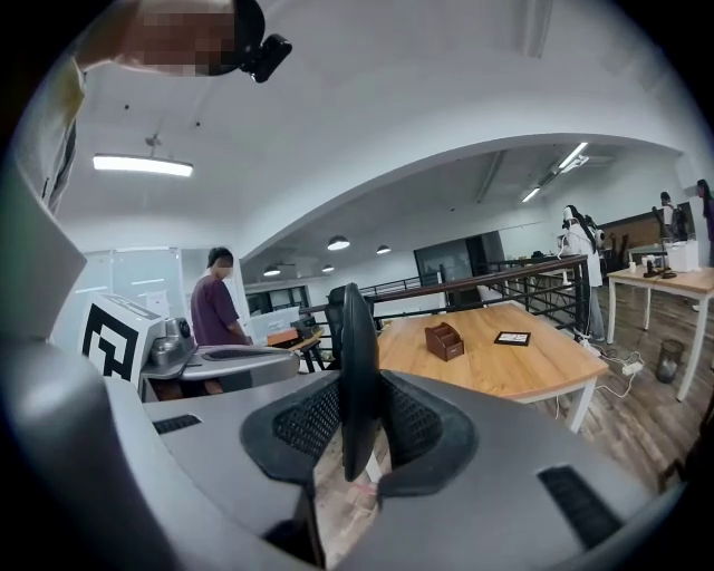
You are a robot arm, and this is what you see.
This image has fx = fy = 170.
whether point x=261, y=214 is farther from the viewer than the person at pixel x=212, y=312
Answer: yes
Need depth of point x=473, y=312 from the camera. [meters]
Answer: 1.165 m
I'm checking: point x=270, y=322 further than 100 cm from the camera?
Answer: yes
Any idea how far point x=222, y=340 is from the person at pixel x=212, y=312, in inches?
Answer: 8.2 in
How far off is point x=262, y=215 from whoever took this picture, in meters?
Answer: 2.544 m
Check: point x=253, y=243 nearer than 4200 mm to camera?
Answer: yes
